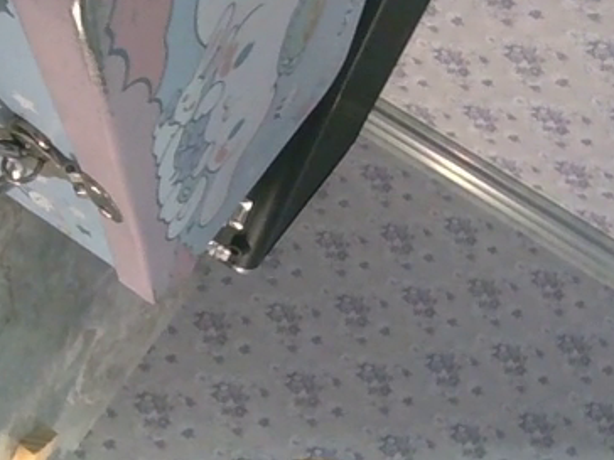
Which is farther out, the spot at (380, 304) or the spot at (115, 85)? spot at (380, 304)
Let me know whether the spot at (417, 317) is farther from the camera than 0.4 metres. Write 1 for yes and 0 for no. 1
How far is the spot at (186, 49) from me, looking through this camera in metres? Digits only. 0.125
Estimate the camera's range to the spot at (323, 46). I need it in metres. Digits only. 0.224
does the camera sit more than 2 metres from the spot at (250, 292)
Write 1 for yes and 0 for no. 0
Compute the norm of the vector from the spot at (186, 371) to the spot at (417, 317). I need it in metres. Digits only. 0.290
